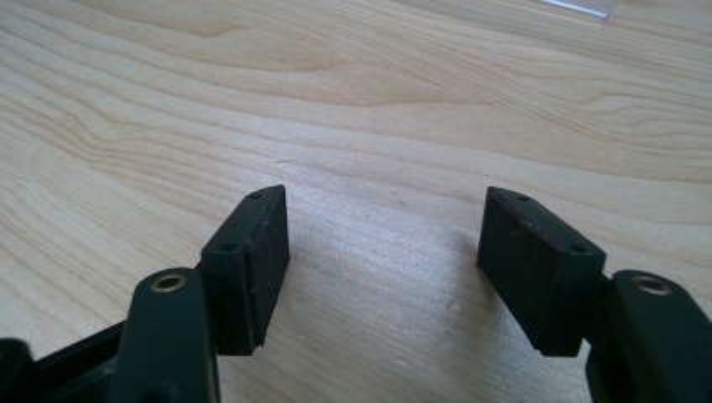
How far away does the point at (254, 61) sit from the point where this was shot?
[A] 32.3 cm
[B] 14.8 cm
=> B
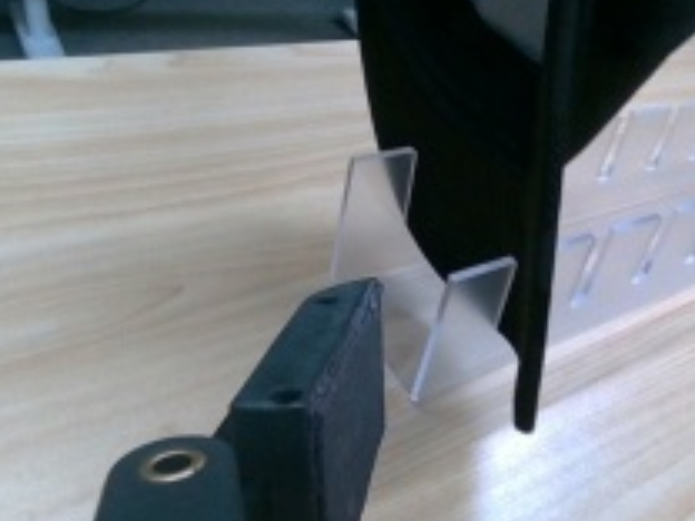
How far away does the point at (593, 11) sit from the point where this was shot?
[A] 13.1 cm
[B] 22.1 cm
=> A
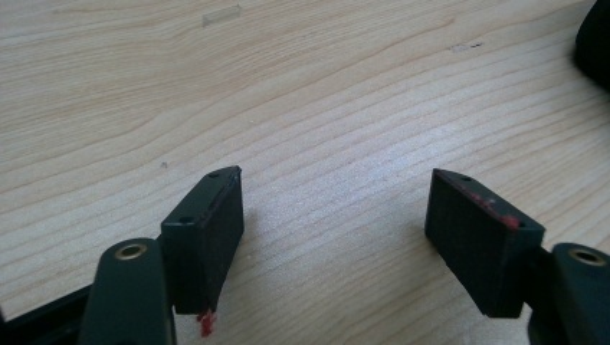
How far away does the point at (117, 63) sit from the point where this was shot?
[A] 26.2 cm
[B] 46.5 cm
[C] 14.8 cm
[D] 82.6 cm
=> C
